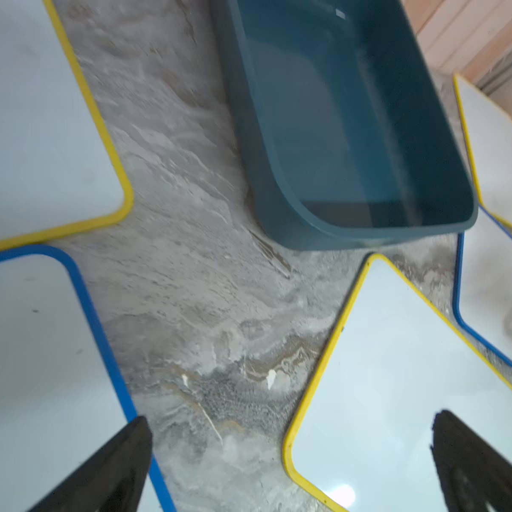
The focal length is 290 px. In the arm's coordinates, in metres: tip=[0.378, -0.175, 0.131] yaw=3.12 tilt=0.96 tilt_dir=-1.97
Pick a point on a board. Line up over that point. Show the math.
Board: pixel (400, 368)
Spot straight below the gripper: (210, 408)
Error right in the picture ≈ 0.179 m
Error up in the picture ≈ 0.029 m
Picture right, in the arm's axes = (cos(yaw), sin(yaw)) = (cos(3.12), sin(3.12)) = (-1.000, 0.022)
Picture up, in the arm's axes = (-sin(yaw), cos(yaw)) = (-0.022, -1.000)
Move = error right · picture right + error up · picture up = 0.179 · (-1.000, 0.022) + 0.029 · (-0.022, -1.000) = (-0.180, -0.025) m
Goal = tip + move = (0.378, -0.175) + (-0.180, -0.025) = (0.198, -0.200) m
Distance to move = √((-0.180)² + (-0.025)²) = 0.182 m
Lined up already (within 0.02 m)? 0.182 ≥ 0.02, so no
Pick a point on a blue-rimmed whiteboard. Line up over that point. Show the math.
Blue-rimmed whiteboard: pixel (10, 399)
Spot straight below the gripper: (210, 408)
Error right in the picture ≈ -0.104 m
Error up in the picture ≈ 0.007 m
Picture right, in the arm's axes = (cos(yaw), sin(yaw)) = (cos(3.12), sin(3.12)) = (-1.000, 0.022)
Picture up, in the arm's axes = (-sin(yaw), cos(yaw)) = (-0.022, -1.000)
Move = error right · picture right + error up · picture up = -0.104 · (-1.000, 0.022) + 0.007 · (-0.022, -1.000) = (0.104, -0.009) m
Goal = tip + move = (0.378, -0.175) + (0.104, -0.009) = (0.482, -0.184) m
Distance to move = √(0.104² + (-0.009)²) = 0.104 m
Lined up already (within 0.02 m)? 0.104 ≥ 0.02, so no
